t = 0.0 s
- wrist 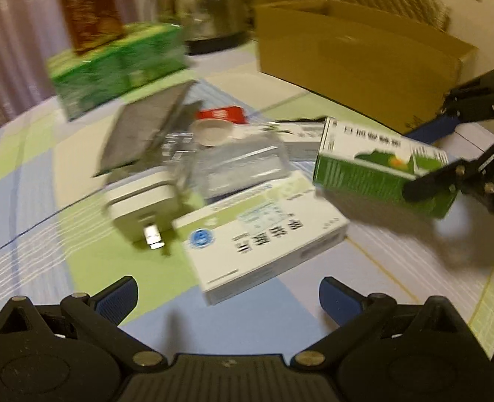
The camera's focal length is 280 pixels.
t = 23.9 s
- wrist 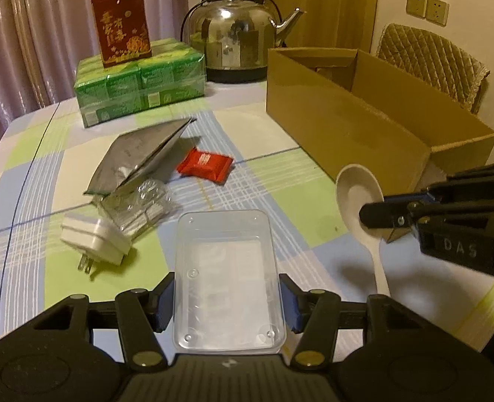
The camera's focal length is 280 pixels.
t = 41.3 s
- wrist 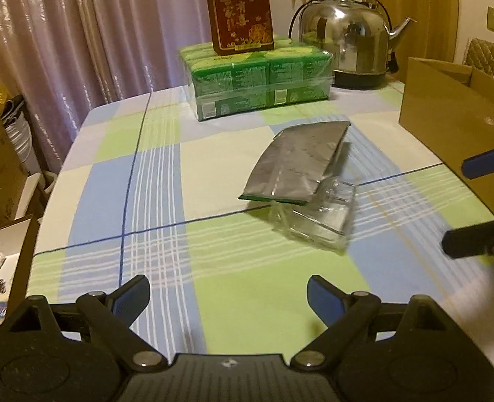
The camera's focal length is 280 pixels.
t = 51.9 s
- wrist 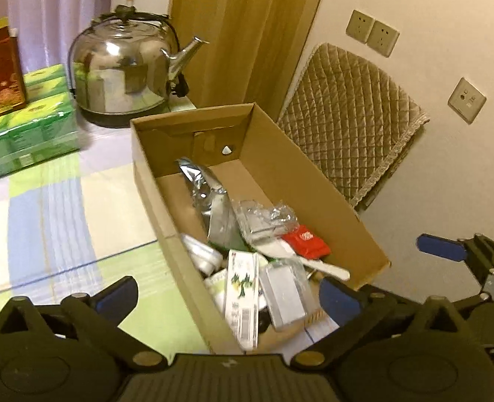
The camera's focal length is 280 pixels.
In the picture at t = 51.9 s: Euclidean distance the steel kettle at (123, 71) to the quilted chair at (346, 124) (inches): 24
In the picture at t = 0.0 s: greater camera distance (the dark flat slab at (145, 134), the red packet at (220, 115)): red packet
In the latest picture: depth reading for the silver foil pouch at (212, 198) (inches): 14
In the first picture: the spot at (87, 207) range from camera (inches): 11
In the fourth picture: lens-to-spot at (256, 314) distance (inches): 11
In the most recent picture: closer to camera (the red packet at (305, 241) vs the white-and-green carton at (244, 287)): white-and-green carton
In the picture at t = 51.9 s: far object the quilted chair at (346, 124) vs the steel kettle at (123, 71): quilted chair
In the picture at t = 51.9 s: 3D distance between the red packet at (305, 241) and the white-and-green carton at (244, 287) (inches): 5
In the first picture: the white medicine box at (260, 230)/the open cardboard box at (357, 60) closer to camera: white medicine box
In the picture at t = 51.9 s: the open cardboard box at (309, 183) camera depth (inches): 16
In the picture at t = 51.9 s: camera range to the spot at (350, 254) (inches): 14
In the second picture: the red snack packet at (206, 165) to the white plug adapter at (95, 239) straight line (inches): 7
